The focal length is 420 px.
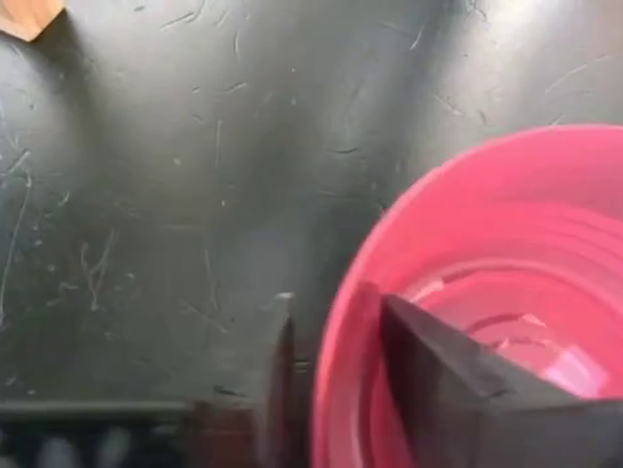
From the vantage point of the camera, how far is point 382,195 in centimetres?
13.0

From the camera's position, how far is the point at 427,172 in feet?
0.443

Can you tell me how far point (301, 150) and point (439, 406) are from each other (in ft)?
0.287

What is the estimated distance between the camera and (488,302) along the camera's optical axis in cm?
11.3

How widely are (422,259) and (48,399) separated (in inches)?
3.90

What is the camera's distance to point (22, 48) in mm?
138

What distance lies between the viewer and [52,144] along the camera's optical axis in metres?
0.127

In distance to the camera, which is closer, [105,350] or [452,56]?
[105,350]

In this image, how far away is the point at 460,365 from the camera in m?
0.068

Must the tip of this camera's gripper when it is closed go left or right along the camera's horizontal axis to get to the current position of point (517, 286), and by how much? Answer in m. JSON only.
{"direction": "right", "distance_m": 0.049}

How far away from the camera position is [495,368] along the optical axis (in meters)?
0.067

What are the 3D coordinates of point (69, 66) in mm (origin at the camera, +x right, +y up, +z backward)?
(-81, 56, -138)

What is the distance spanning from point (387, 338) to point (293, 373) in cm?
2.7

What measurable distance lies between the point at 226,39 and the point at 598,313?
14.5 centimetres

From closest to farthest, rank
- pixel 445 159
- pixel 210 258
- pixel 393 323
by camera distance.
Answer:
pixel 393 323 → pixel 210 258 → pixel 445 159

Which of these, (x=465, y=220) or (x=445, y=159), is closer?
(x=465, y=220)

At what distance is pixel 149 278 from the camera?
0.114 meters

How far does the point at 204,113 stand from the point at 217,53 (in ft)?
0.083

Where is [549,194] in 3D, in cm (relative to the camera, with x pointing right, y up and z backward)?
(6.1, 1.0, -10.9)

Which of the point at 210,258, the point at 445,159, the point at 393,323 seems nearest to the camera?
the point at 393,323

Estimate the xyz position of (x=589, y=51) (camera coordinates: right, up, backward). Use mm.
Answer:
(104, 68, -159)

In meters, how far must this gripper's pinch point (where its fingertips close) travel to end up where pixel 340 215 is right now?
0.031

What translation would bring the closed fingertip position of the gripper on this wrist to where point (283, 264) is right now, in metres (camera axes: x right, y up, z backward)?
(-0.015, 0.012, -0.009)

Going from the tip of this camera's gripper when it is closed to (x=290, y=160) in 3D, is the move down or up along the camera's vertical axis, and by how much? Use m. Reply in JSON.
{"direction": "up", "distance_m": 0.043}

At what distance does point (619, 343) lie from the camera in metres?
0.113

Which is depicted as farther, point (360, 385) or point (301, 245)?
point (301, 245)

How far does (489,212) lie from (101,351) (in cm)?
10.6
